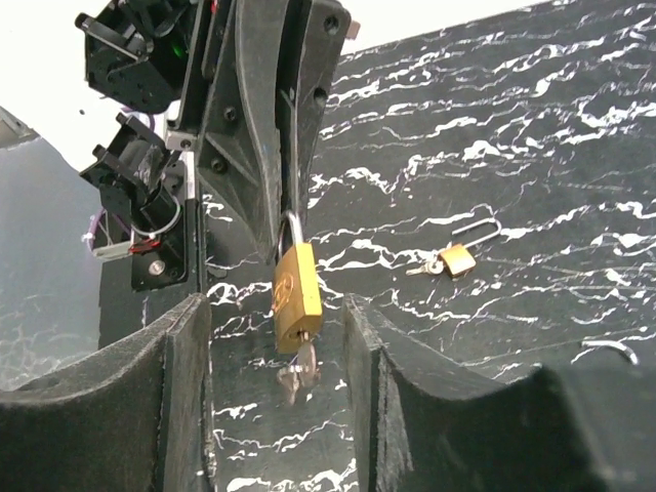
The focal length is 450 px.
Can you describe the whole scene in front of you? Two dark gripper fingers reach in from the bottom of the view, over a black surface with white marble-like veins. Above them, a black robot arm holds a brass padlock with keys hanging from it, while an open padlock with a key lies on the surface to the right. Part of a curved metal piece is also visible at the right, and a grey floor shows at the left.
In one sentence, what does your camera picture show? A brass padlock with keys in it hangs from the dark jaws of another robot arm, above a black surface with white marbling where another open padlock lies.
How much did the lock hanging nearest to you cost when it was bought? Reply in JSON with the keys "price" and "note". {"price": null, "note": "The photo doesn't show what the lock cost, so I can't tell."}
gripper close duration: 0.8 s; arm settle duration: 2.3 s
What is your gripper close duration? The gripper close duration is 0.8 s.
